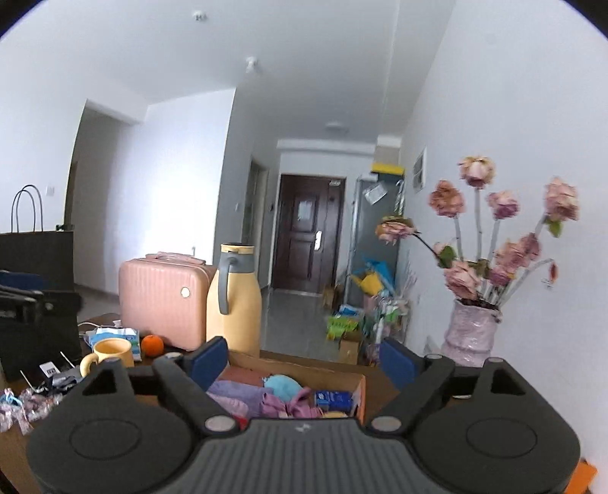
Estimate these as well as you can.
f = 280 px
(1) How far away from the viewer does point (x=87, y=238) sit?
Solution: 10.6 feet
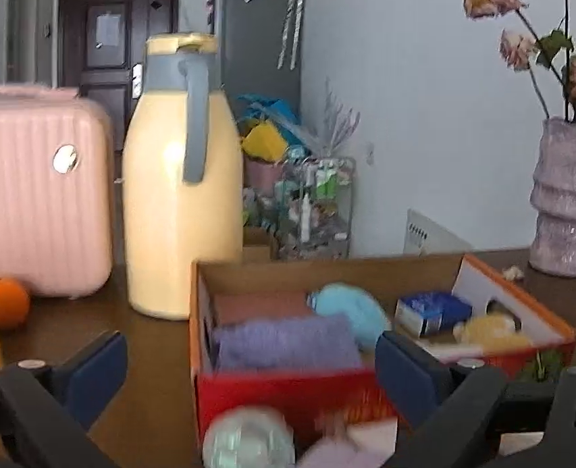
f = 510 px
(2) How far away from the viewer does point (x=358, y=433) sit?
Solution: 1.2 feet
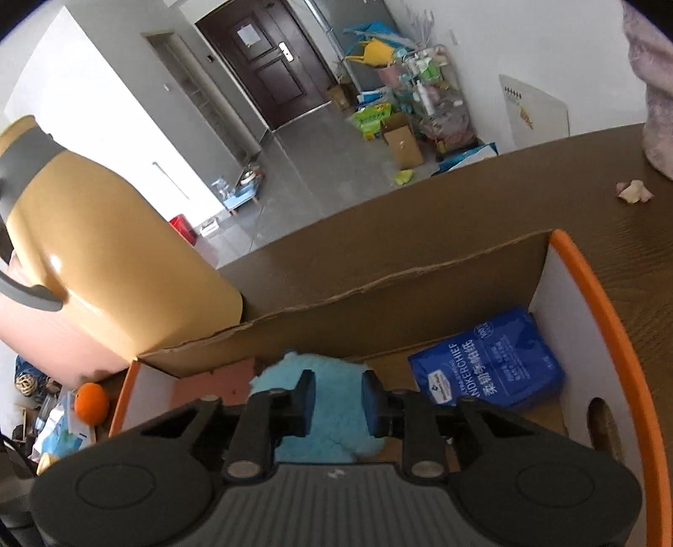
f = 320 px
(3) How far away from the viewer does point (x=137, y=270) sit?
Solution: 0.7 feet
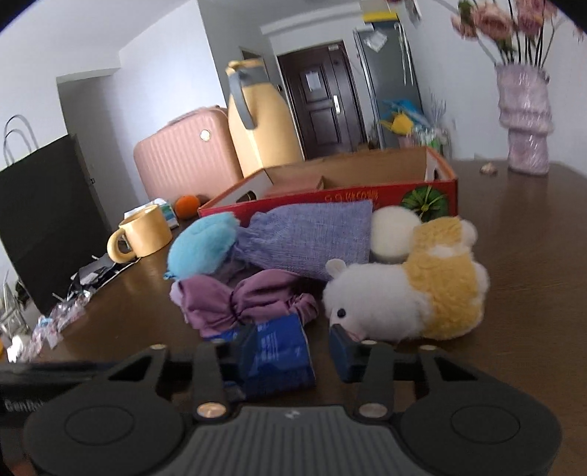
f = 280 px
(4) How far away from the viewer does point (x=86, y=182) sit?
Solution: 1.6 feet
